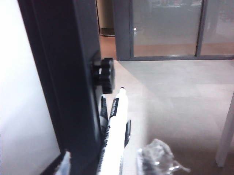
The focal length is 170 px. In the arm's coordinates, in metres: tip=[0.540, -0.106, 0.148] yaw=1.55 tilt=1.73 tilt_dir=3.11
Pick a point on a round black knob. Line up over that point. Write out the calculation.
Round black knob: at (106, 75)
Going straight down, the gripper lands at: (105, 167)
Error right in the picture ≈ 0.004 m
Error up in the picture ≈ 0.018 m
Picture right, in the arm's axes = (cos(yaw), sin(yaw)) = (cos(1.55), sin(1.55)) = (0.021, 1.000)
Picture up, in the arm's axes = (-sin(yaw), cos(yaw)) = (-1.000, 0.021)
Move = error right × picture right + error up × picture up = 0.004 × (0.021, 1.000) + 0.018 × (-1.000, 0.021) = (-0.018, 0.004) m
New position = tip + move = (0.540, -0.106) + (-0.018, 0.004) = (0.522, -0.102) m
Length of the move = √((-0.018)² + 0.004²) = 0.018 m
Lined up to begin with (within 0.02 m)? 0.018 < 0.02, so yes
